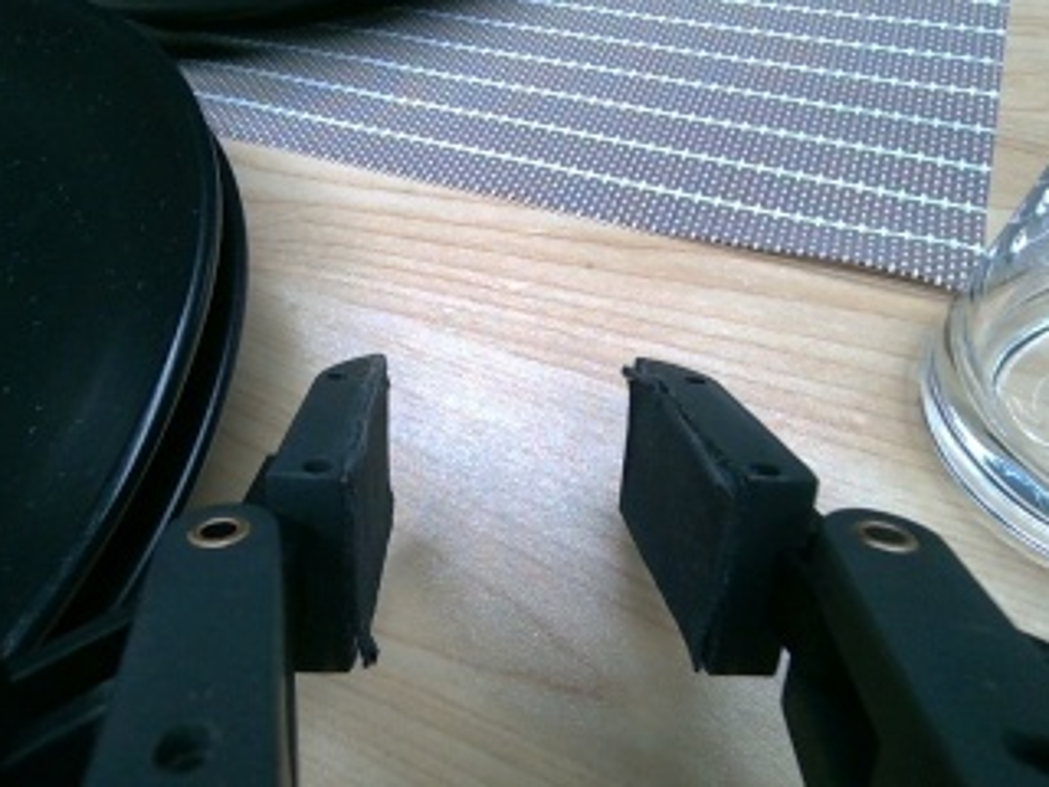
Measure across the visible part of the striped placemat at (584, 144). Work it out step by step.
Real size ~ 16.0 cm
Edges: (273, 144), (991, 144)
Size in the image = 991 - 273 = 718 px
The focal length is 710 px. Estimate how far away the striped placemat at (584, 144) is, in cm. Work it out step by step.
Distance from the camera = focal length * real size / size in the image = 710 * 16.0 / 718 = 15.8 cm
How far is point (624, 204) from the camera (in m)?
0.151
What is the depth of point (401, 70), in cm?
18.5
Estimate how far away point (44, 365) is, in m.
0.121
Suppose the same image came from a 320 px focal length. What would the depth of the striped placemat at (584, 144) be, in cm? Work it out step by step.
Distance from the camera = focal length * real size / size in the image = 320 * 16.0 / 718 = 7.1 cm
